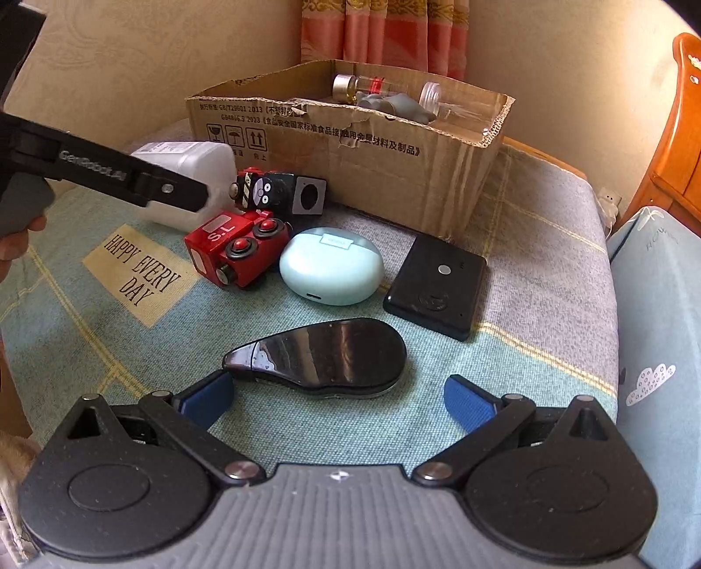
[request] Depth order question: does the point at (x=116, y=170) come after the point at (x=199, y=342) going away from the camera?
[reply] Nope.
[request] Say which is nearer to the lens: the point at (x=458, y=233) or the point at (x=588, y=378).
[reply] point at (x=588, y=378)
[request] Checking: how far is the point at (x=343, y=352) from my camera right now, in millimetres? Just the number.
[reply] 136
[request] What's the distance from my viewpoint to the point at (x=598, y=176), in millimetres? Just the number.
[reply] 784
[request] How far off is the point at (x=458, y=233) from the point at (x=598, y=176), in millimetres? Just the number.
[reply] 1052
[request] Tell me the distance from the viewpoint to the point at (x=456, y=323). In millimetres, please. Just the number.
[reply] 166
